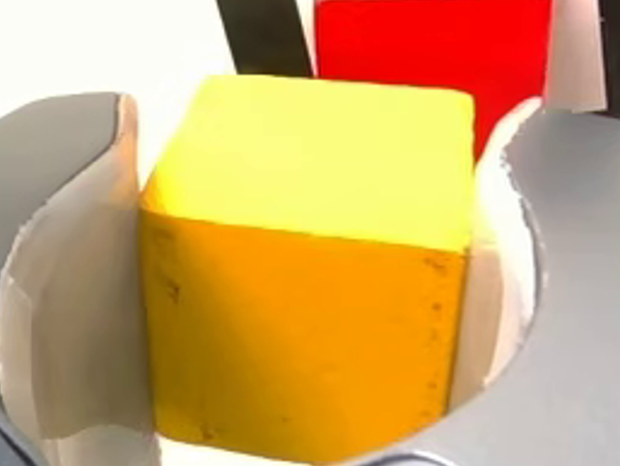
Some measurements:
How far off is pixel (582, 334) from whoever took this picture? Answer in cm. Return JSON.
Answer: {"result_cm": 7.4}
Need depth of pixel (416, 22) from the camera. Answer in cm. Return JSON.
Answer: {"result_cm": 16.9}
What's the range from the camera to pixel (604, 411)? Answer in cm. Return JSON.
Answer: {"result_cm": 6.8}
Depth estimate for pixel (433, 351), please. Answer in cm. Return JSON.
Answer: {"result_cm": 10.6}
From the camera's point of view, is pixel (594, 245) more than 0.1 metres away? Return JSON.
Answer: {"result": false}
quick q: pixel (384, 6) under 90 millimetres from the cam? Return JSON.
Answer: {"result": false}
